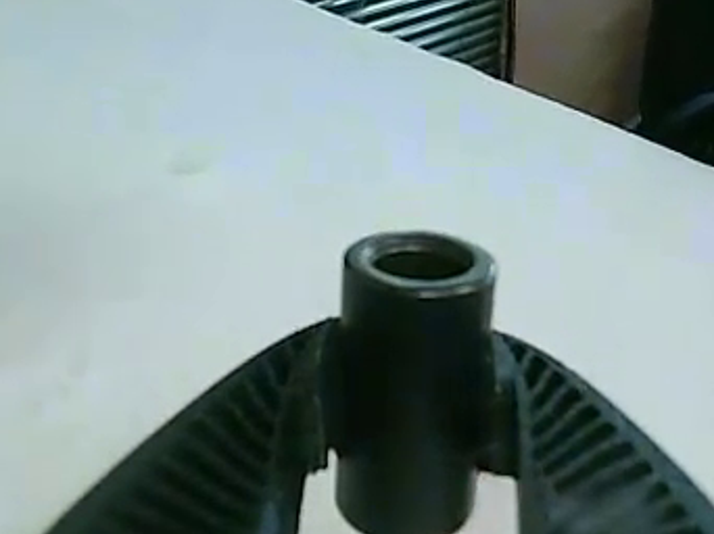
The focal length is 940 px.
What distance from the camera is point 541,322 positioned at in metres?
0.351

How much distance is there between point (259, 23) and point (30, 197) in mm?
214

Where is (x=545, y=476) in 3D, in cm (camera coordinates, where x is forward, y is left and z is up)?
(10.0, -2.0, -2.2)

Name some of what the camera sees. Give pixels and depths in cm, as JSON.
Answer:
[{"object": "black sleeve", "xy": [414, 378], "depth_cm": 12.0}]

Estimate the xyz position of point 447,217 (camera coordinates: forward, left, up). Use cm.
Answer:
(40.4, -3.9, 2.1)

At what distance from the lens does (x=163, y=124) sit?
44.8 cm

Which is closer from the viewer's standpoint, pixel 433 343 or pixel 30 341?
pixel 433 343

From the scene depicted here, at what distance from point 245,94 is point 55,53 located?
10.3 cm

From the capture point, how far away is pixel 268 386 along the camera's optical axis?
0.387 feet

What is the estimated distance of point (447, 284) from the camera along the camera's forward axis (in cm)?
11.7

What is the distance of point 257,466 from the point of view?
0.341ft

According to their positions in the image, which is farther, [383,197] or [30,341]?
[383,197]

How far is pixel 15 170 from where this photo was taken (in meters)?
0.404

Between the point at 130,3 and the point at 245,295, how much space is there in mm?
287

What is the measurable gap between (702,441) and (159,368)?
0.180 meters

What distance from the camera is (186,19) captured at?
1.805ft

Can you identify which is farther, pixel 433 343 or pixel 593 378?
pixel 593 378

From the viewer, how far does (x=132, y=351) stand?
32.0 centimetres
